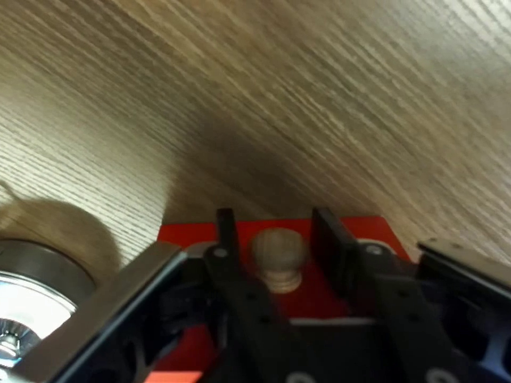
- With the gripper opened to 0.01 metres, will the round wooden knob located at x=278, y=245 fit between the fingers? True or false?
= false
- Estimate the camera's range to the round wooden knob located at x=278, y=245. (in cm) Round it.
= 17
